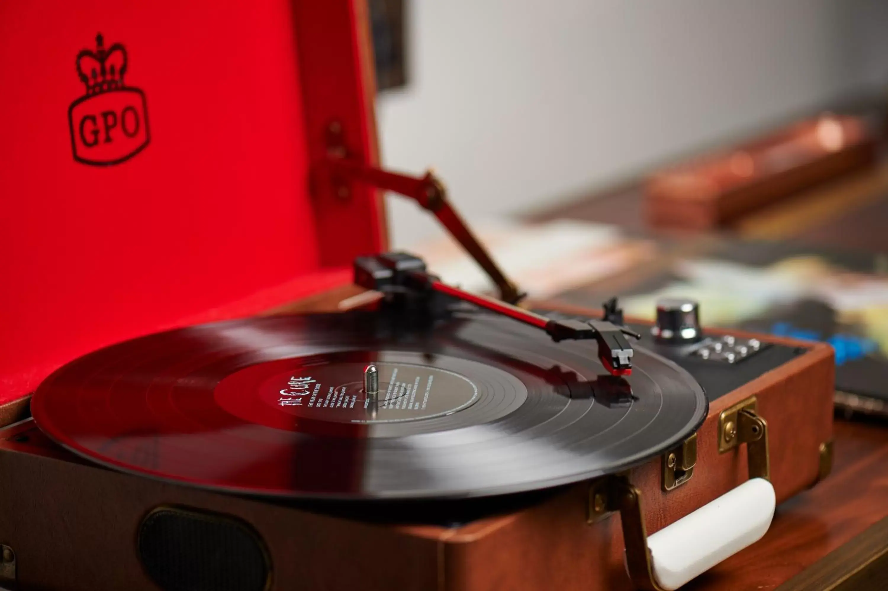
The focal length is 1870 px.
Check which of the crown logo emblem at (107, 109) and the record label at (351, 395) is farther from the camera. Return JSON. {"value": "crown logo emblem"}
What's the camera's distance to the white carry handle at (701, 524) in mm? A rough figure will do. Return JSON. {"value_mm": 778}
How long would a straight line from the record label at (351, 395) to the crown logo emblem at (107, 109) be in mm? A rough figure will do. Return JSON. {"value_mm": 222}
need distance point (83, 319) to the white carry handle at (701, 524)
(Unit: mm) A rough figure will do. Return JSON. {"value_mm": 321}
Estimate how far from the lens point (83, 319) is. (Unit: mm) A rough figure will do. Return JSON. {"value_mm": 907}
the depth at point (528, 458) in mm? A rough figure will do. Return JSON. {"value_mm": 711}
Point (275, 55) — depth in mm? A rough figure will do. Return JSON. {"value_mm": 1030}
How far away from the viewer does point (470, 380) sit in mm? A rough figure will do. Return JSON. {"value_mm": 806}
